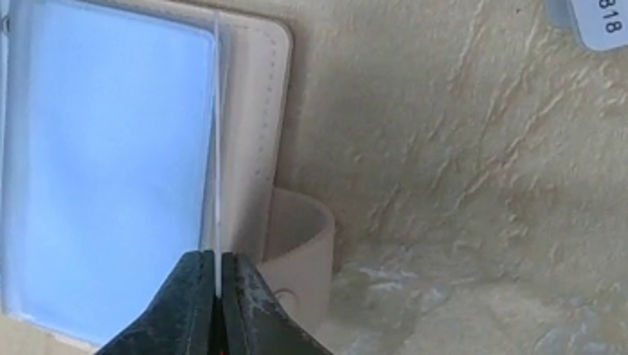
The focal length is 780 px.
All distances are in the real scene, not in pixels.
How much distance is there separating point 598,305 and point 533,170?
0.106ft

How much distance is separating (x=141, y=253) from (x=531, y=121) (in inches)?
3.93

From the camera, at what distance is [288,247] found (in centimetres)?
18.6

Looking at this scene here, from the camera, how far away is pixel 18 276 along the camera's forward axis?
21.8 cm

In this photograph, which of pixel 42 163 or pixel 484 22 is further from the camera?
pixel 42 163

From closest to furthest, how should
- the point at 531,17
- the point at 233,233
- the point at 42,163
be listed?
the point at 531,17
the point at 233,233
the point at 42,163

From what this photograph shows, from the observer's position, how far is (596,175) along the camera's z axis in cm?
16.7

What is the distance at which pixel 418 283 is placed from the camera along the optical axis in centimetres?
18.7

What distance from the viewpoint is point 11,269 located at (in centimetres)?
21.8

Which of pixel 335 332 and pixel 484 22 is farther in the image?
pixel 335 332

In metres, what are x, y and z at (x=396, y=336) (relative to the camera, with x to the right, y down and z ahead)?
(0.019, 0.038, 0.193)

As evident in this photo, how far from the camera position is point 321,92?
18.1cm

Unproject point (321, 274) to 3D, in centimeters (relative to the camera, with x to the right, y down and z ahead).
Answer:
(0.1, 2.3, 18.6)

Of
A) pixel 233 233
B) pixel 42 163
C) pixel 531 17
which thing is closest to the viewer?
pixel 531 17

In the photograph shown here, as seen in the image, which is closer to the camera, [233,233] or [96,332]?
[233,233]

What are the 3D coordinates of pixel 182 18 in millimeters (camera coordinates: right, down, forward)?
(-31, -38, 182)

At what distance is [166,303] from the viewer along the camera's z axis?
0.110 m

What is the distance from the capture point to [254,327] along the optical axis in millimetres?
102

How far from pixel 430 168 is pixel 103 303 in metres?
0.095

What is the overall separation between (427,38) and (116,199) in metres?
0.087

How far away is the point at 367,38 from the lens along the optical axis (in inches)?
6.85

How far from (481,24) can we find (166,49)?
0.234 feet
